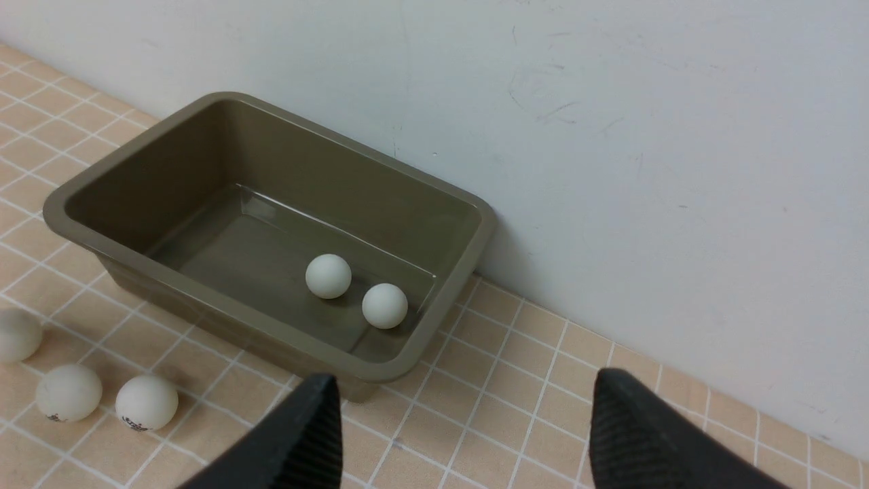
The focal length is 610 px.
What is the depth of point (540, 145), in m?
0.52
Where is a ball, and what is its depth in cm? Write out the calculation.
Pixel: (384, 301)
Edges: (368, 290), (401, 322)
Apparent size = sqrt((401 - 368)^2 + (322 - 290)^2) = 46 px
Actual size ≈ 4.0 cm
Depth = focal length * actual size / apparent size = 610 * 4.0 / 46 = 53.0 cm
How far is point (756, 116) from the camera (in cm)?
43.6
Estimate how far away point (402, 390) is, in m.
0.52
